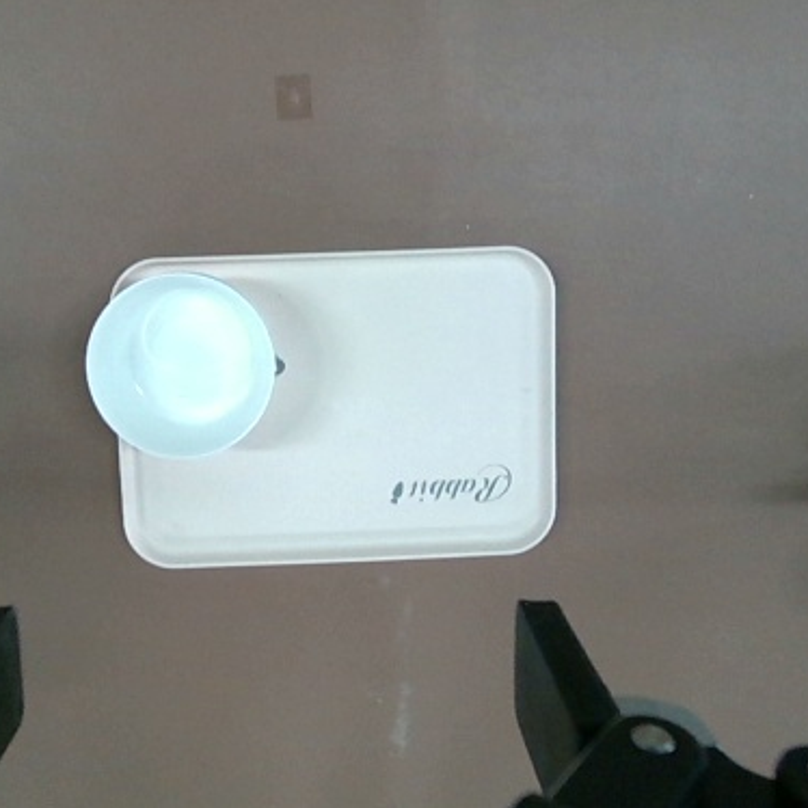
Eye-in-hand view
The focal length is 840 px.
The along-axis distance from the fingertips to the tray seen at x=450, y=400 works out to 42.6 cm.
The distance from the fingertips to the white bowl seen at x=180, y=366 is 41.7 cm.
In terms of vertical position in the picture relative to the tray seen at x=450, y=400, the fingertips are further down.
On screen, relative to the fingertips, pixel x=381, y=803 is lower.
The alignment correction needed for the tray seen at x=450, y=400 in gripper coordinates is 9.9 cm right and 4.4 cm down.
